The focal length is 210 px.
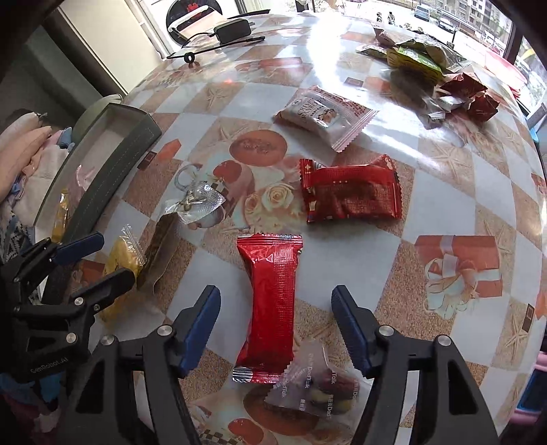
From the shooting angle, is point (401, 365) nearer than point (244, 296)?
Yes

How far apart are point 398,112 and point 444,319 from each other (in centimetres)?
18.8

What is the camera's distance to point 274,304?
110 millimetres

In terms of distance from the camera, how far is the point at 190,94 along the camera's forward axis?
0.23 meters

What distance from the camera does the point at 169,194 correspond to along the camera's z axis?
0.17m

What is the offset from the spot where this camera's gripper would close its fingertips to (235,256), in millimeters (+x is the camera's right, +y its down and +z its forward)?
(-29, -21, 16)

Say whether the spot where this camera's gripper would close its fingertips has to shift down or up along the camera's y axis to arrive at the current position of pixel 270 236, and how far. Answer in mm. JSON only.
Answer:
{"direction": "up", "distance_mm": 35}

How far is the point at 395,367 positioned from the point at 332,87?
239 mm

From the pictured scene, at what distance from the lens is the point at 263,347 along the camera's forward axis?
0.346ft

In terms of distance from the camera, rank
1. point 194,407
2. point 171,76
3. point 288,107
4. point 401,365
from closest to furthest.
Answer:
point 401,365, point 194,407, point 288,107, point 171,76

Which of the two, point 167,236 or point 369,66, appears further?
point 369,66

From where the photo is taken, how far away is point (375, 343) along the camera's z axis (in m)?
0.07

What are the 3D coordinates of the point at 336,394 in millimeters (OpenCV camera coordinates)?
(34, 88, 88)

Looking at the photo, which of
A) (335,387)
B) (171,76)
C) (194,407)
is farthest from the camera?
(171,76)

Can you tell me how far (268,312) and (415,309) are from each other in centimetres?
9.7

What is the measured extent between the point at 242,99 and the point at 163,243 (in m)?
0.17

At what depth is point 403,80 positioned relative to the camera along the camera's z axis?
0.516ft

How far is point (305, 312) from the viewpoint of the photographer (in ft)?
0.41

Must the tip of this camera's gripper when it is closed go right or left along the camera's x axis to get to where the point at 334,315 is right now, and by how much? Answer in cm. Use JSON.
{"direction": "right", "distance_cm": 3.5}

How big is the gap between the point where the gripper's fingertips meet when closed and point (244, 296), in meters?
0.02

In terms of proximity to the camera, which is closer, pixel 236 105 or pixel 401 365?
pixel 401 365

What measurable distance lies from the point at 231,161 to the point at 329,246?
0.11 metres

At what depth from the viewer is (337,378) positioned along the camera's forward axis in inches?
3.61

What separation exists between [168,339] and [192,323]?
0.01 m

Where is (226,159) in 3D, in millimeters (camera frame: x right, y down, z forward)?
(-43, -65, 172)

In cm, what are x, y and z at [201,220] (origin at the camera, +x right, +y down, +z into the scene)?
(-5.8, -1.0, 15.9)

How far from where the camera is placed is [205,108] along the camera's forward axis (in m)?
0.20
